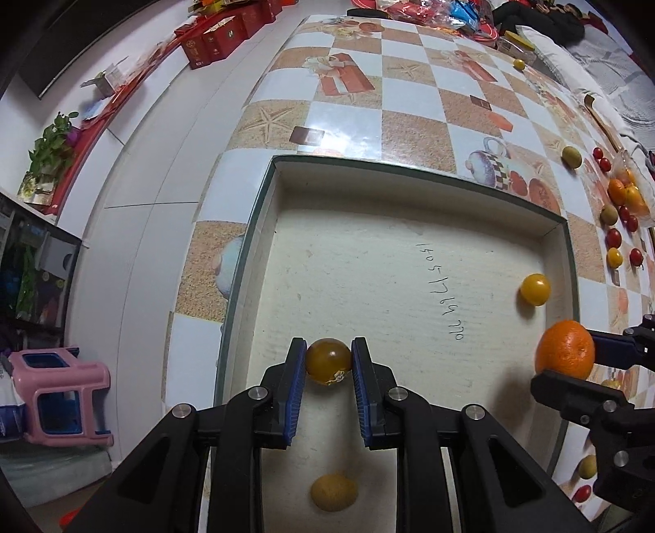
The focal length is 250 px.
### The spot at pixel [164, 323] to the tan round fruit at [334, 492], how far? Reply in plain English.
They're about 85.6 centimetres apart.

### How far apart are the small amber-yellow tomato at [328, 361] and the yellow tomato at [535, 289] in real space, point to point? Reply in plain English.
Roughly 13.8 centimetres in a straight line.

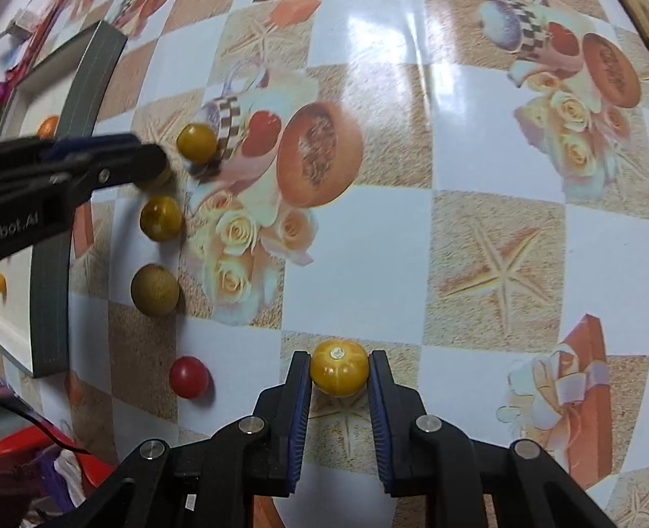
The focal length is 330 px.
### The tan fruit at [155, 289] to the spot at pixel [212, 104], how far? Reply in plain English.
They're about 10.7 centimetres apart.

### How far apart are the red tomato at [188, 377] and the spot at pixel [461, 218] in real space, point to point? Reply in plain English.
Roughly 14.5 centimetres in a straight line.

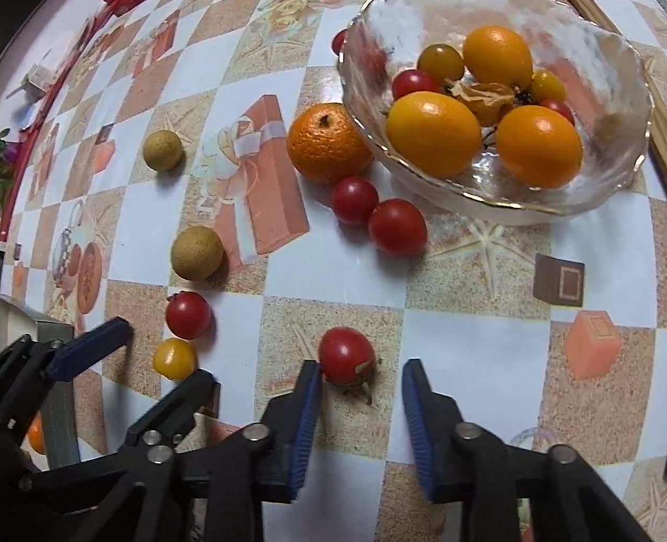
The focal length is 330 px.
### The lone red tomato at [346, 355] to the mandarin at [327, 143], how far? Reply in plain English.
They're about 8.1 centimetres apart.

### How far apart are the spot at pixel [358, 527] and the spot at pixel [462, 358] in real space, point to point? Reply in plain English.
Roughly 9.4 centimetres in a straight line.

